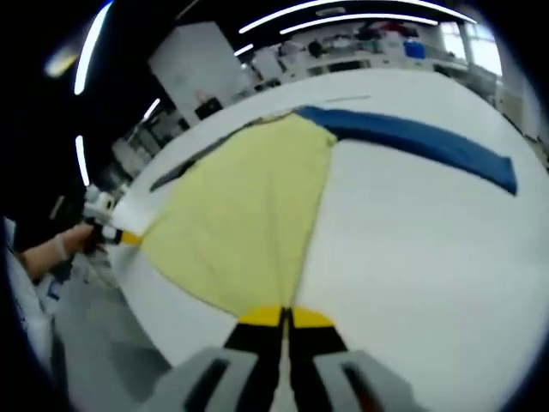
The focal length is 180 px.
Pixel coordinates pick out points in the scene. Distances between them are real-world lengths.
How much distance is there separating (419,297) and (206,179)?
35.8 cm

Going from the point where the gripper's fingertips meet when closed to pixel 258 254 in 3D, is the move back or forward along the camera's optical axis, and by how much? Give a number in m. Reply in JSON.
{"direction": "forward", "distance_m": 0.039}

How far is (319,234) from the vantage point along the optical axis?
158 millimetres

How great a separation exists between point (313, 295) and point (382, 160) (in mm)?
168

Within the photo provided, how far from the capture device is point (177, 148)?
0.881 m

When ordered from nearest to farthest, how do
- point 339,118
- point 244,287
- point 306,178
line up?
point 244,287, point 306,178, point 339,118

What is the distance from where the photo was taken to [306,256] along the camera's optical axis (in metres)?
0.150

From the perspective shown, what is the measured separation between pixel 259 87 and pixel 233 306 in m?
3.094

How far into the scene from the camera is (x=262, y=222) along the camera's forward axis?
189 mm

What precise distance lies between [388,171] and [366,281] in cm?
12.5

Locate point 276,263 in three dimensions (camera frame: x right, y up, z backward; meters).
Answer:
(-0.006, -0.035, -0.154)

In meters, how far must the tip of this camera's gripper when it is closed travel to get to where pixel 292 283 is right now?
0.012

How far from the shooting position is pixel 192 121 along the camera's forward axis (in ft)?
8.323

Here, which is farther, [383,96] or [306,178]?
[383,96]

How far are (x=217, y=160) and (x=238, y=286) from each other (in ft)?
0.978

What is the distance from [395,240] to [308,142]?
18.7 cm

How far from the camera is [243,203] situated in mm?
223

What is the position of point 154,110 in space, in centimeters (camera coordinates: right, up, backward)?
(-349.5, 306.4, -325.8)

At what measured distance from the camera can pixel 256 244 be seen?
175 mm

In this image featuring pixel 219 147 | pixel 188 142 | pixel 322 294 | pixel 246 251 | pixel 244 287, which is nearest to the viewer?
pixel 322 294

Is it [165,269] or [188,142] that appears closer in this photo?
[165,269]

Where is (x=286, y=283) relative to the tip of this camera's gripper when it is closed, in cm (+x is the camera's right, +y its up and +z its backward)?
(-0.8, 0.7, -1.0)

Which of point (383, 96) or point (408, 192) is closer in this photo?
point (408, 192)

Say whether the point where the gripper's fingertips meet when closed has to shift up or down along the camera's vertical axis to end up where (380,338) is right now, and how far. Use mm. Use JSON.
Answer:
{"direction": "down", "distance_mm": 21}

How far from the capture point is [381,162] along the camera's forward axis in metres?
0.181

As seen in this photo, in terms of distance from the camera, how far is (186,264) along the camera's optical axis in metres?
0.201

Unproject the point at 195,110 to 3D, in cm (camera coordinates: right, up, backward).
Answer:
(-135.4, 172.9, -213.9)
